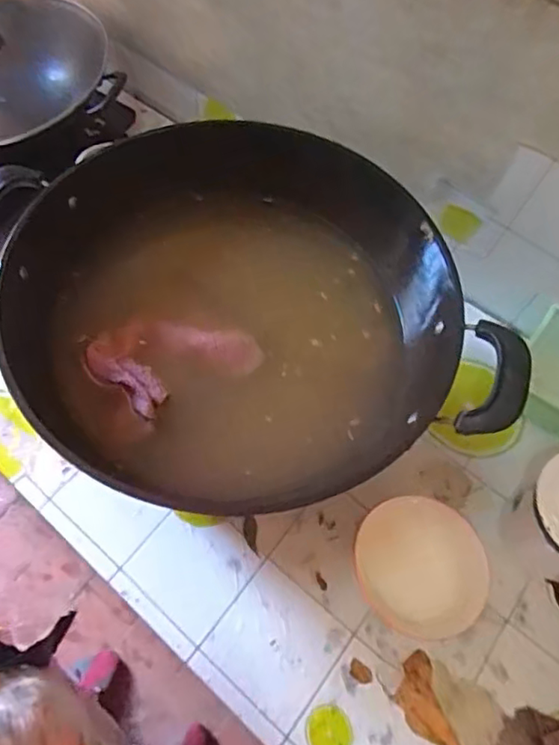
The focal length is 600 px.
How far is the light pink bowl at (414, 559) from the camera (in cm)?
55.3
